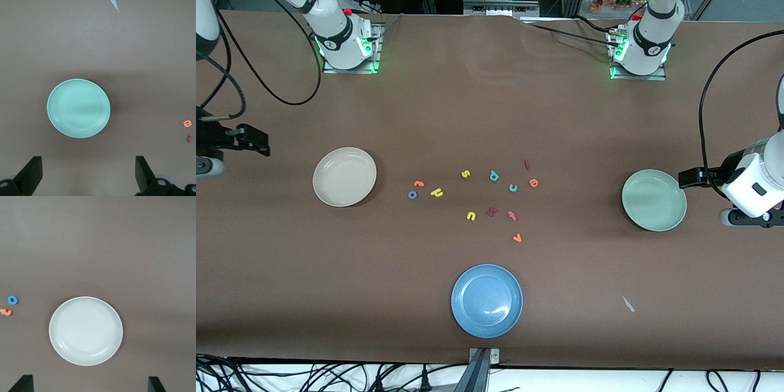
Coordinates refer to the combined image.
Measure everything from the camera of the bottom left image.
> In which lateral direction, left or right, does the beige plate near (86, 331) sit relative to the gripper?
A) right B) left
B) left
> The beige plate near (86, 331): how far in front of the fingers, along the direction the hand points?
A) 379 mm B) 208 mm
A) 379 mm
